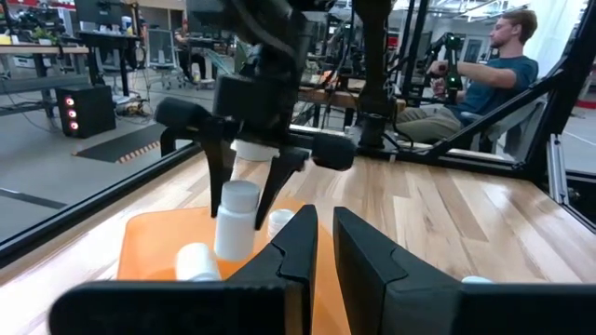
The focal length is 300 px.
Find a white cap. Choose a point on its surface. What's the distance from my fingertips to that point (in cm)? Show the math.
Where the fingertips would meet: pixel (328, 223), depth ≈ 11.0 cm
White cap: pixel (240, 192), depth ≈ 26.7 cm
Ahead = object depth − fingertip depth = 26.7 − 11.0 = 15.7 cm
Right of the fingertips ≈ -6.3 cm
Down from the fingertips ≈ 0.0 cm
Total distance = √(ahead² + right² + down²) = √(15.7² + (-6.3)² + 0.0²) = 16.9 cm
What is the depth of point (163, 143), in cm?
63.3
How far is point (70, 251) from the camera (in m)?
0.328
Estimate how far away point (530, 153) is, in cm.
62.2
